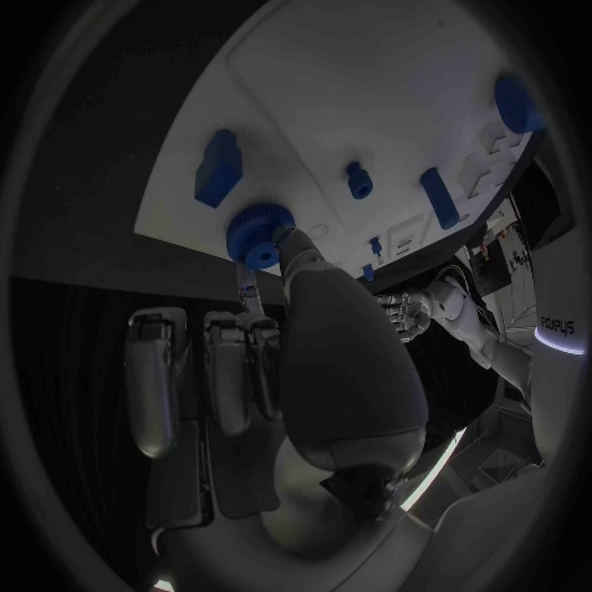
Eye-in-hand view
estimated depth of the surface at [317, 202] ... 13.0 cm
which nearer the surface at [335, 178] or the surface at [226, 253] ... the surface at [335, 178]
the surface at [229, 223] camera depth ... 12.4 cm
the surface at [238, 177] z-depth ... 6.2 cm
